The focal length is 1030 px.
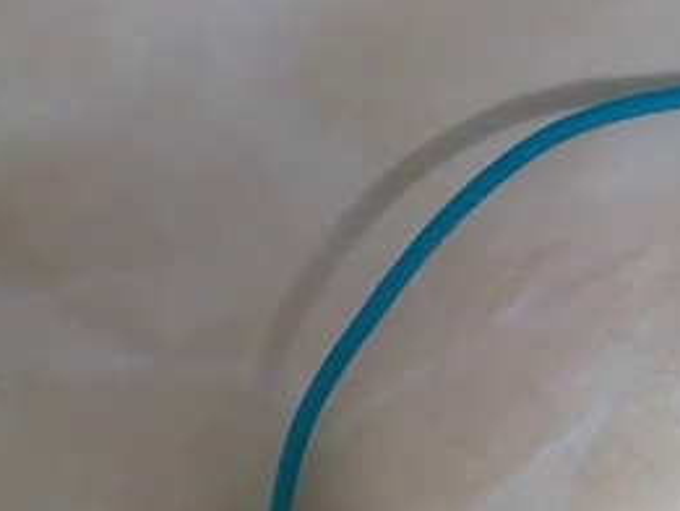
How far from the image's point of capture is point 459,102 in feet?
0.291

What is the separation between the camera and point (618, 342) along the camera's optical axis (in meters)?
0.092

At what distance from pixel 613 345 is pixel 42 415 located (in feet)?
0.167

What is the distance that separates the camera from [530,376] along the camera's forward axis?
3.61 inches

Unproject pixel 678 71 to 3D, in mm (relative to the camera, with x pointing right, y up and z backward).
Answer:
(29, 16, -89)

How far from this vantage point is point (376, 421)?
3.61 inches

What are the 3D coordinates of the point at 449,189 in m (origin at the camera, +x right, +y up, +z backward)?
(0.009, 0.006, -0.090)

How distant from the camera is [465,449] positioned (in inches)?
3.63

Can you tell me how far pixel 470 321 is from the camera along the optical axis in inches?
3.58

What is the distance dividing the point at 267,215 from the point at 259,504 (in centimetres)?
2.6

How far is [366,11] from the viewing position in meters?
0.088

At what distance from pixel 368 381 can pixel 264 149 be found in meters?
0.022

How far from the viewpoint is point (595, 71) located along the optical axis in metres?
0.089

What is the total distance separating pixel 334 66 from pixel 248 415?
31mm
